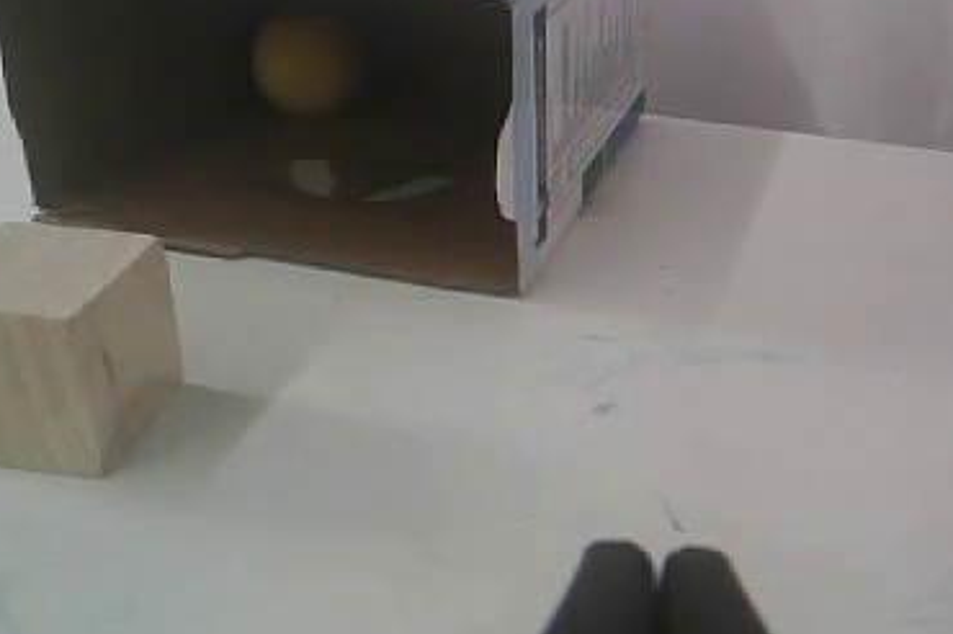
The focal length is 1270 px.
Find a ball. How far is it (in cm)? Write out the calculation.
Position in the image: (307, 63)
Edge pixels: (253, 67), (359, 67)
Apparent size = 359 − 253 = 106 px
Real size ≈ 5.7 cm
Distance from the camera = focal length × real size / apparent size = 1270 × 5.7 / 106 = 68.3 cm
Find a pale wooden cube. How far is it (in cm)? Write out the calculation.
Position in the image: (37, 344)
Edge pixels: (38, 225), (38, 470)
Apparent size = 470 − 225 = 245 px
Real size ≈ 8.7 cm
Distance from the camera = focal length × real size / apparent size = 1270 × 8.7 / 245 = 45.1 cm
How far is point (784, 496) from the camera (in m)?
0.444
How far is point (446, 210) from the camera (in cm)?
62.6
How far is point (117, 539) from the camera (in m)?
0.414
